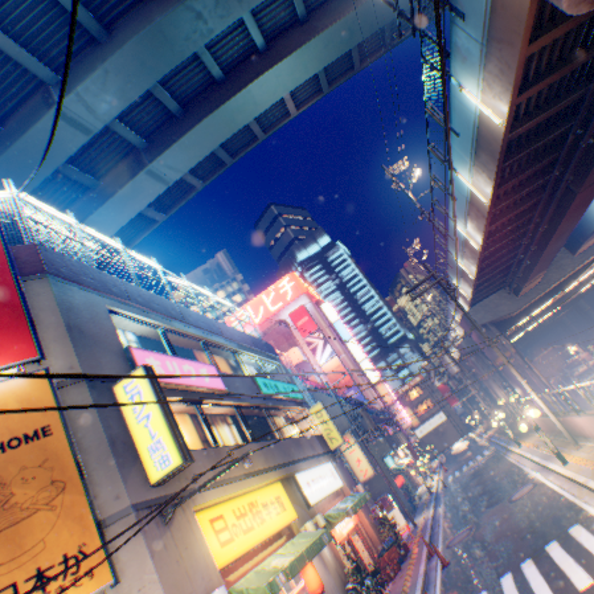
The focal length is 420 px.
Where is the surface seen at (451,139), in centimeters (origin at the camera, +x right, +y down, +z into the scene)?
(603, -610, 1549)

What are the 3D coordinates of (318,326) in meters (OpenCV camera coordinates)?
(3.35, 3.97, 60.08)

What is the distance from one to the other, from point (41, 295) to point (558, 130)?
54.7ft

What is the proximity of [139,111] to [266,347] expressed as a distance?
1436 cm

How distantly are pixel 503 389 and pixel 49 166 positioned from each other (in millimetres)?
43024

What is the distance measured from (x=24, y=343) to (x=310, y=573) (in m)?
9.89

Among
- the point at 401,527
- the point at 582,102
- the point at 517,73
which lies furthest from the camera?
the point at 401,527

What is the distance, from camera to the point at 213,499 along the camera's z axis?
11.1 m

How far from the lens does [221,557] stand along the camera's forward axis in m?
10.2

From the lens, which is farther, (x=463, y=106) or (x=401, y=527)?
(x=401, y=527)

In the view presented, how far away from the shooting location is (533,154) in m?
14.9

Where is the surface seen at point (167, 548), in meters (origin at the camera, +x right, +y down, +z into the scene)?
(-2.44, 4.86, 8.84)

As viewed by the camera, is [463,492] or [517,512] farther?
[463,492]

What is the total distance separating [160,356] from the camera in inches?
515

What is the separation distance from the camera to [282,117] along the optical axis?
2824 centimetres

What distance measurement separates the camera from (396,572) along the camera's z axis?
17967 mm

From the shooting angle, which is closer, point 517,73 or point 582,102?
point 517,73

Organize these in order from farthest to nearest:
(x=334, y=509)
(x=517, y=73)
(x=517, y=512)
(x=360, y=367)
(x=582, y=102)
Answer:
(x=360, y=367) > (x=334, y=509) > (x=517, y=512) > (x=582, y=102) > (x=517, y=73)

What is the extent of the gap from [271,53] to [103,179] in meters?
11.9

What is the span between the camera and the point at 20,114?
795 inches

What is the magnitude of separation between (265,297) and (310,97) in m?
38.9

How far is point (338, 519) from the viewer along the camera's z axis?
53.3 ft

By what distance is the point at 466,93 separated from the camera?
40.8 feet
